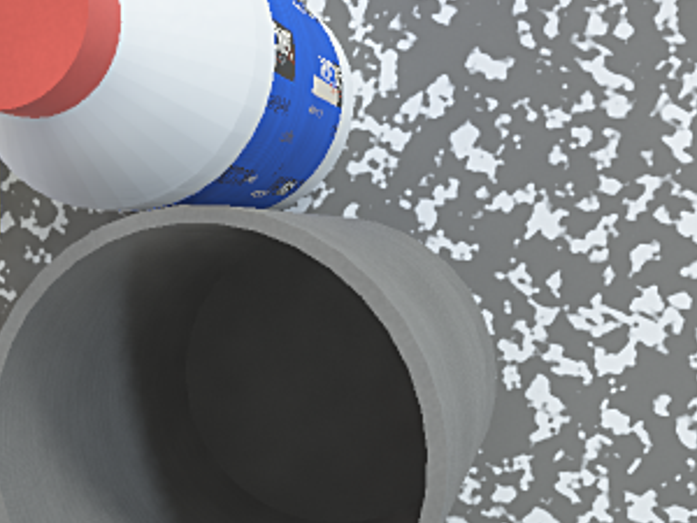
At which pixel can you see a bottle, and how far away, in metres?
(133, 59), 0.184 metres

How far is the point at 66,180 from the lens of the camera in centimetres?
20.2

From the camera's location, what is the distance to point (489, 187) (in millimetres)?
291

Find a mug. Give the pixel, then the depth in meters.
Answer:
[235,449], 0.300 meters

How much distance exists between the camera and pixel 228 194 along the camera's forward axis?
0.239 m

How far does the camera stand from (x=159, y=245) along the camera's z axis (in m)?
0.218
